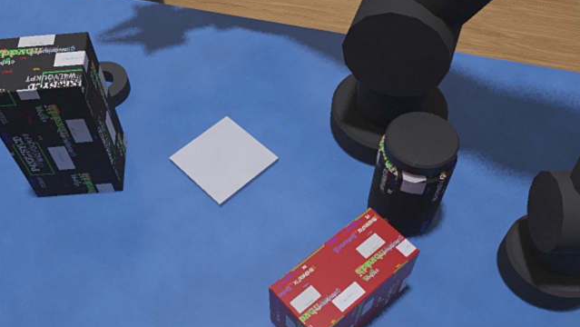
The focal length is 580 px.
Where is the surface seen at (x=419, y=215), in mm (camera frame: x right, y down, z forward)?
(122, 50, 558)

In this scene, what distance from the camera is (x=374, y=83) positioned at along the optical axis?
0.563 metres

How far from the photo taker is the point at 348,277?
19.06 inches

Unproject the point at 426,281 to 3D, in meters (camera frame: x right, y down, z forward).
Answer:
(0.130, 0.113, 0.564)

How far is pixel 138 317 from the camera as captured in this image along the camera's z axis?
53.6cm

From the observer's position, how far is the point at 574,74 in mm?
728

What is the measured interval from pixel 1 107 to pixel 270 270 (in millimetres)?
291

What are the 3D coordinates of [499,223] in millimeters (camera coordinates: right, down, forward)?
(211, 61, 602)

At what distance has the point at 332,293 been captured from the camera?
475 millimetres

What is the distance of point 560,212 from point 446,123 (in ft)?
0.391

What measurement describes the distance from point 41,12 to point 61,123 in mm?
352

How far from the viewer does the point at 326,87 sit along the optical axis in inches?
28.11

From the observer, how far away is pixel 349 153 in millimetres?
648

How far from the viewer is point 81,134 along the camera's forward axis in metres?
0.541

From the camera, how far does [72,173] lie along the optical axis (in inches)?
23.08

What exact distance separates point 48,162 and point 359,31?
0.327 metres
